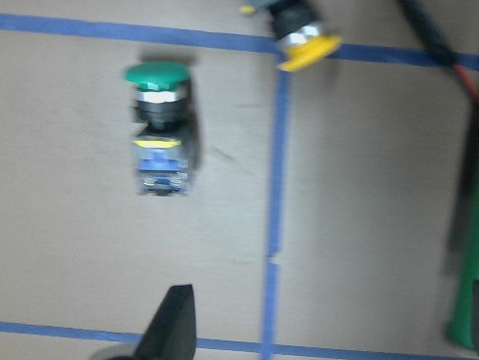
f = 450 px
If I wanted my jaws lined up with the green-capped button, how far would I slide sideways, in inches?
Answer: left: 3.7
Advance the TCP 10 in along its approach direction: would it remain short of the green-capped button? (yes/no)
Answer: No
